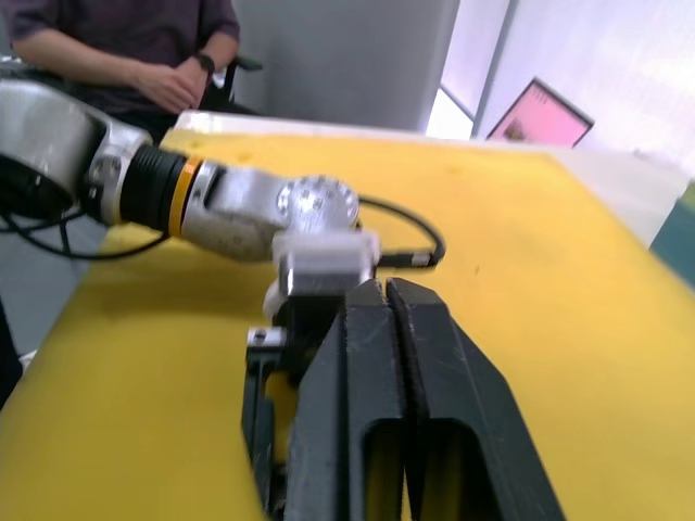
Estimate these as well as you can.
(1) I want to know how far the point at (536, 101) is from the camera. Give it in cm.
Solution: 113.7 cm
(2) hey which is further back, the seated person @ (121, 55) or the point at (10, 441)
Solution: the seated person @ (121, 55)
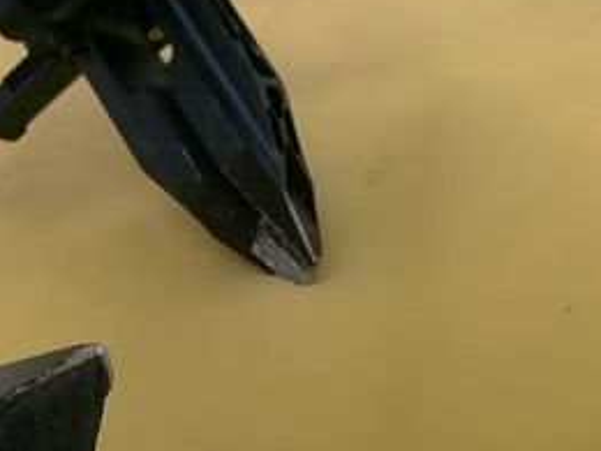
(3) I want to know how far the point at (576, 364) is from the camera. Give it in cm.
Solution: 16.1 cm
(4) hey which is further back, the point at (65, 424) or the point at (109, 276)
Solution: the point at (109, 276)
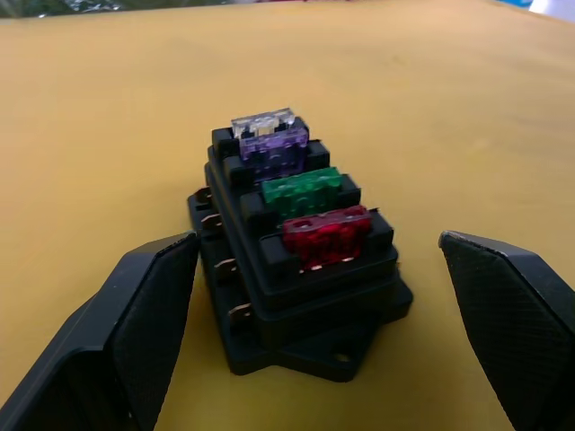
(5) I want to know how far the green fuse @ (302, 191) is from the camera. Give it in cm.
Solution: 9.1 cm
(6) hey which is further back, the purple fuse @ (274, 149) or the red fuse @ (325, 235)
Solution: the purple fuse
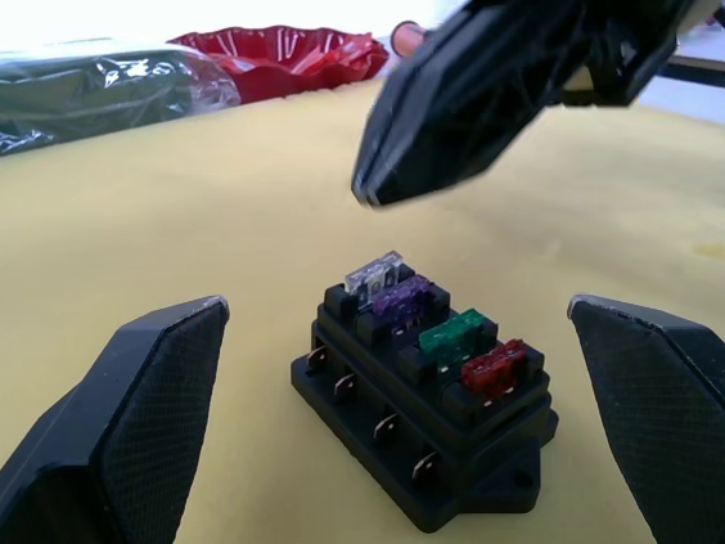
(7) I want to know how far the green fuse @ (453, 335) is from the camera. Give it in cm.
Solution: 13.1 cm
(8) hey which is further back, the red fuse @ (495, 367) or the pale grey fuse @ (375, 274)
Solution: the pale grey fuse
